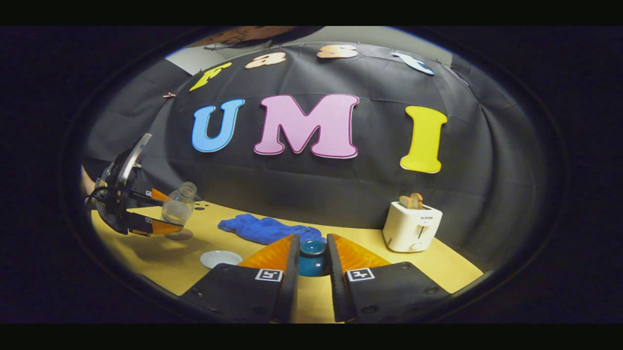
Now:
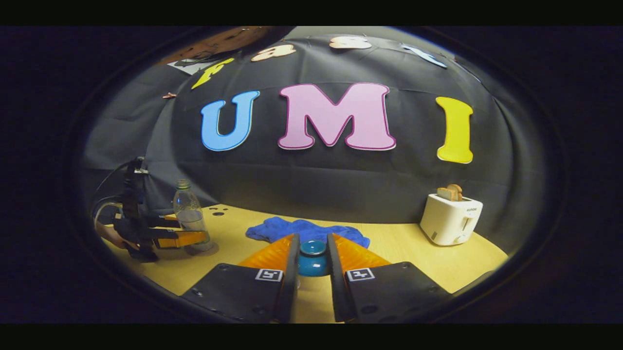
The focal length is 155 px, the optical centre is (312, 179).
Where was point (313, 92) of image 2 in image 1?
[288, 103]
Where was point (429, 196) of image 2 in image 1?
[391, 204]
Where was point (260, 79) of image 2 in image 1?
[247, 88]
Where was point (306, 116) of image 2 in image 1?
[280, 125]
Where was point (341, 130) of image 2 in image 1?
[308, 139]
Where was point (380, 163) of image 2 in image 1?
[342, 170]
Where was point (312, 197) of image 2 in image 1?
[280, 198]
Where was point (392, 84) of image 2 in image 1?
[364, 95]
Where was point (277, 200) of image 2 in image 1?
[250, 199]
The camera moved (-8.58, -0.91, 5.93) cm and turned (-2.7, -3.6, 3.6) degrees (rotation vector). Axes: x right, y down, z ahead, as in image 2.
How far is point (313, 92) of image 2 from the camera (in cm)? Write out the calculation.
Match in image 1: (288, 103)
Lens distortion: too large to triangulate
Estimated depth ≈ 47.7 cm
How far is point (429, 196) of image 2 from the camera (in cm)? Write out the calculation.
Match in image 1: (391, 204)
Lens distortion: too large to triangulate
Estimated depth ≈ 42.5 cm
